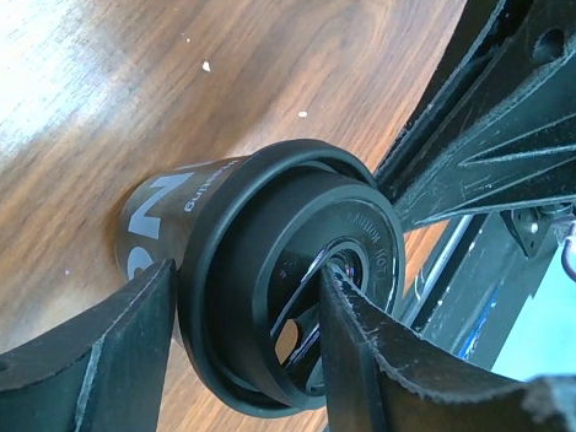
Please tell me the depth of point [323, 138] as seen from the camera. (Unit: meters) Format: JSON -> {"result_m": 0.280}
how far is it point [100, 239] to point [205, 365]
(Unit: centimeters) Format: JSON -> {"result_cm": 9.9}
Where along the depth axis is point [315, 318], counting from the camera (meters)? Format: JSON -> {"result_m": 0.141}
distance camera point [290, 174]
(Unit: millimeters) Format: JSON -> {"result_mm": 142}
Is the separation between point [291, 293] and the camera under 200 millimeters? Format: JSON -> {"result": true}
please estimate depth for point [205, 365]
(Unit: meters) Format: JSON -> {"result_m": 0.133}
